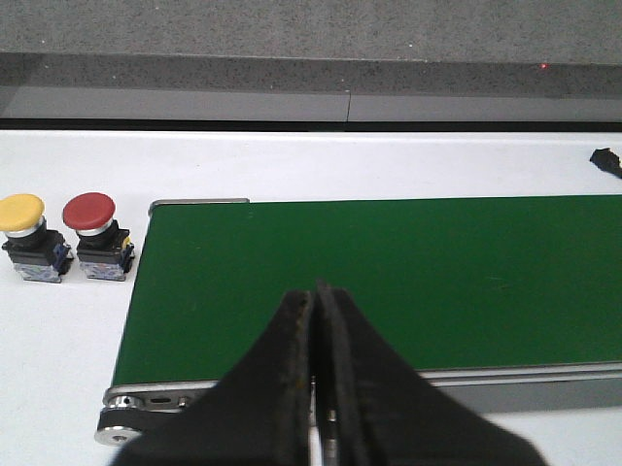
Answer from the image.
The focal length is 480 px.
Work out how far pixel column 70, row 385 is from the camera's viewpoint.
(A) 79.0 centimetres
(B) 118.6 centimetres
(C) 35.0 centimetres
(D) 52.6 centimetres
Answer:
C
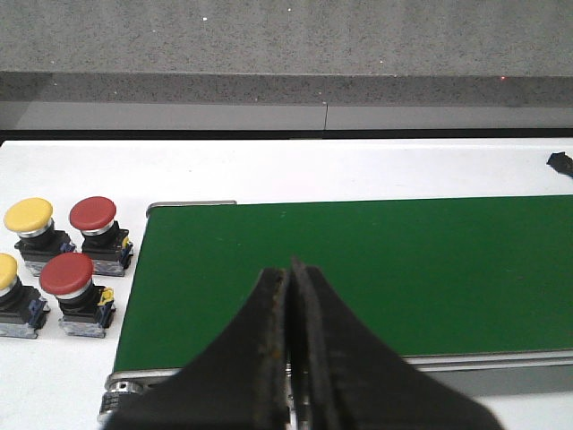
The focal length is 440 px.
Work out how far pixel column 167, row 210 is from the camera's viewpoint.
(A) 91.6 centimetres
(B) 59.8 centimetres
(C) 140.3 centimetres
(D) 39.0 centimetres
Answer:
D
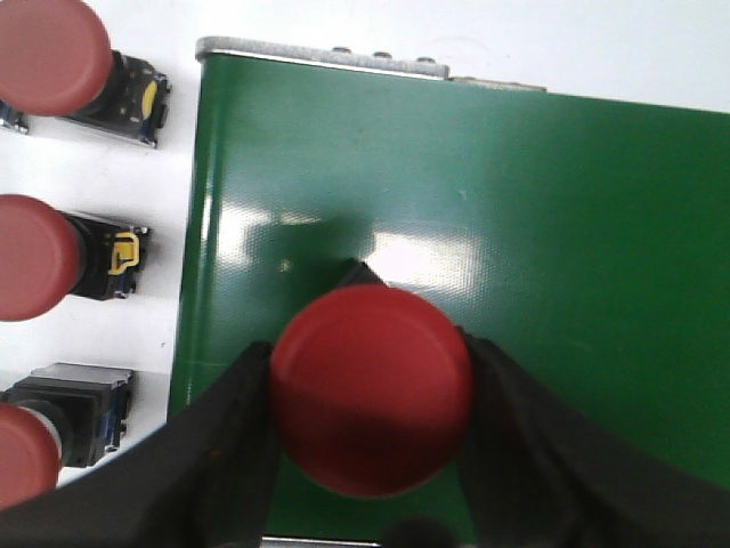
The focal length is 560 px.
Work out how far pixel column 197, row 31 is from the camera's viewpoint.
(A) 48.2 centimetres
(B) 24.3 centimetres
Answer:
B
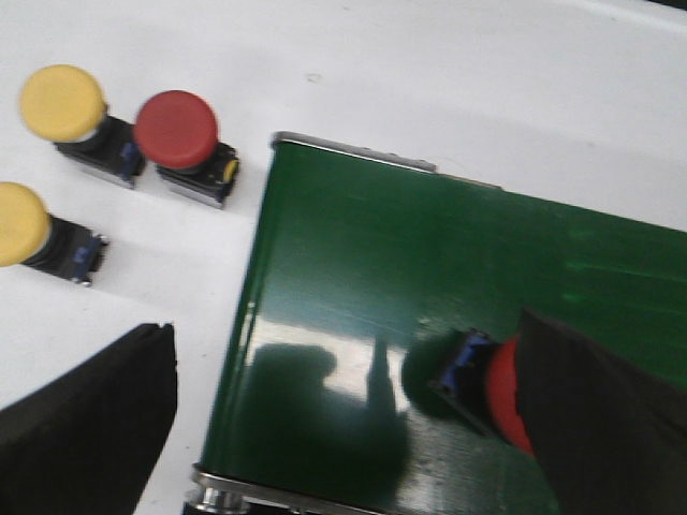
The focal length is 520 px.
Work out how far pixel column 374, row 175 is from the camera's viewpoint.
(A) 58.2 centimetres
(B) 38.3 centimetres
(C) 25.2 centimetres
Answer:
C
